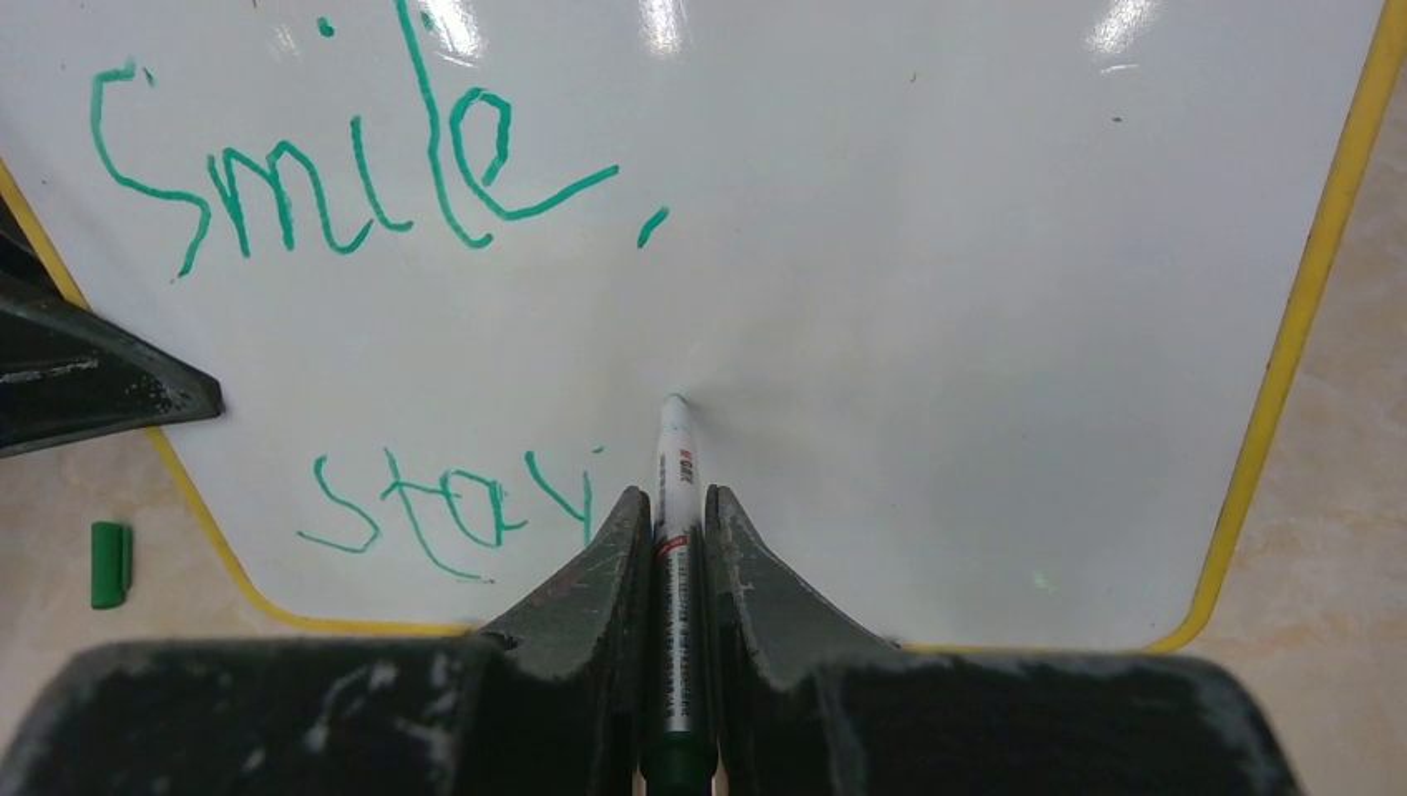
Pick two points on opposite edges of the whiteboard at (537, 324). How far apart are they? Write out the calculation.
Actual size: about 33.8 cm
Endpoints: (120, 324), (1278, 324)
Size in pixels = 1278 - 120 = 1158 px
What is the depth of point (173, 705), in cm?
3.3
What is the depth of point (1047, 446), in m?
0.21
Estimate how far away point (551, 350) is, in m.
0.21
